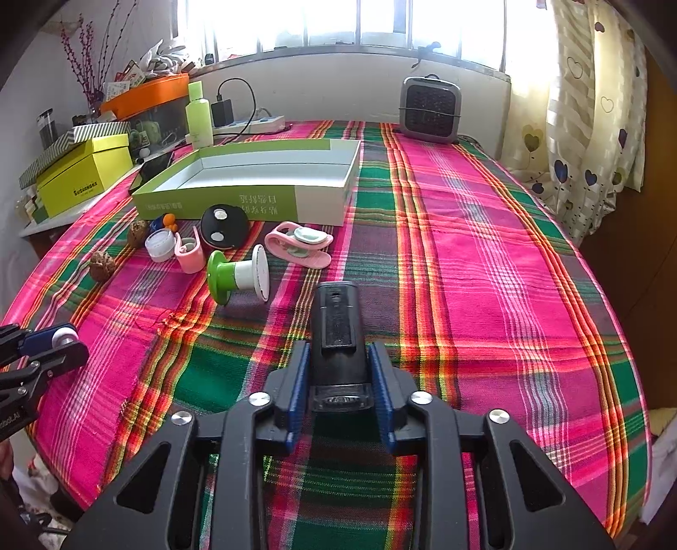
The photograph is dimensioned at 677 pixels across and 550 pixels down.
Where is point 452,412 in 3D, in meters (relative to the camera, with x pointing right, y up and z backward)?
(0.037, -0.040, -0.069)

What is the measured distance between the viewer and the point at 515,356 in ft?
0.395

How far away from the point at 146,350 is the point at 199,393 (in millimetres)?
53

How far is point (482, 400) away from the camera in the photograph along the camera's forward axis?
107 millimetres

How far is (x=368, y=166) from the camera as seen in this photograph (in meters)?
0.312

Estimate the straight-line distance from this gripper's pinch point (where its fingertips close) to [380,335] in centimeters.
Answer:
2.6

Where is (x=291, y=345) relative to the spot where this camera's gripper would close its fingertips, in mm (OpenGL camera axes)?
(-25, 4, -5)

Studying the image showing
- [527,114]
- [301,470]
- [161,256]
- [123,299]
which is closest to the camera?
[301,470]

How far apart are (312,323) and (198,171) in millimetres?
340

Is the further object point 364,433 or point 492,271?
point 492,271

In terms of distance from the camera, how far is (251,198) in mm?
203

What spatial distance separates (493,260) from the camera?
0.182 meters

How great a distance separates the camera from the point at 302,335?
0.139 m

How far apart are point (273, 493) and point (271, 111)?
0.811m

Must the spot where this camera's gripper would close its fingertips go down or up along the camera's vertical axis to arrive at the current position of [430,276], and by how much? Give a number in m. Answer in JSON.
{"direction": "up", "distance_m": 0.042}

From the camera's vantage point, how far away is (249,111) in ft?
2.029

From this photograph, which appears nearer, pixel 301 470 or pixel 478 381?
pixel 301 470

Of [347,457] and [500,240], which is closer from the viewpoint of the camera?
[347,457]

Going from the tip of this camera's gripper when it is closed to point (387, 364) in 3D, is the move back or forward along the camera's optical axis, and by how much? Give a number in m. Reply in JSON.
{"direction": "back", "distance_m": 0.031}

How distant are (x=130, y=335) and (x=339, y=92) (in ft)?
2.367

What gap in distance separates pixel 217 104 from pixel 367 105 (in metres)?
0.394

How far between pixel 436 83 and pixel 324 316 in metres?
0.488

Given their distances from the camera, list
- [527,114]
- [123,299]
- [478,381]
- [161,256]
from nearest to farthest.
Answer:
[478,381], [123,299], [161,256], [527,114]

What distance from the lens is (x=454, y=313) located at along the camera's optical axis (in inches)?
5.81

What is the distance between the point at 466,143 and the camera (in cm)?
46.5

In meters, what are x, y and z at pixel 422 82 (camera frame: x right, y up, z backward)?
(0.161, 0.375, -0.358)

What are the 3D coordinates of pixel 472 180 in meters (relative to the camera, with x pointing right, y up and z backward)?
(0.183, 0.139, -0.296)
